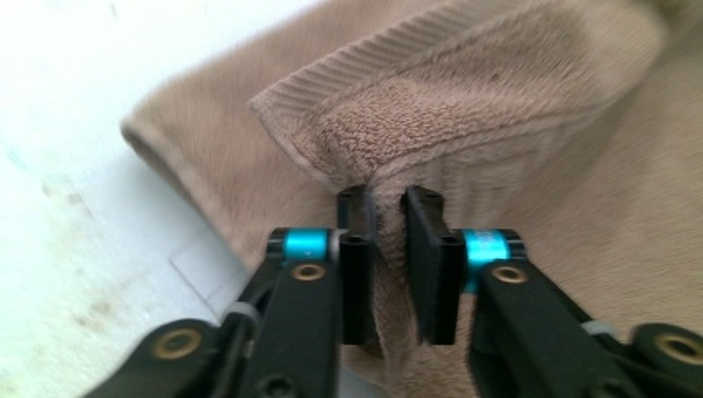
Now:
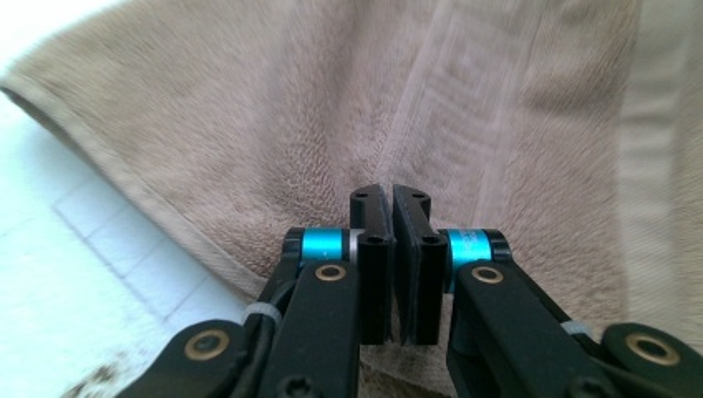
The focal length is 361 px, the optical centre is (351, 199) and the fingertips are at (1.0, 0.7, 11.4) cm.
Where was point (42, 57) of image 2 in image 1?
[159, 101]
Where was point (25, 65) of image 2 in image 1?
[145, 109]
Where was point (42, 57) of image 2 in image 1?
[159, 101]
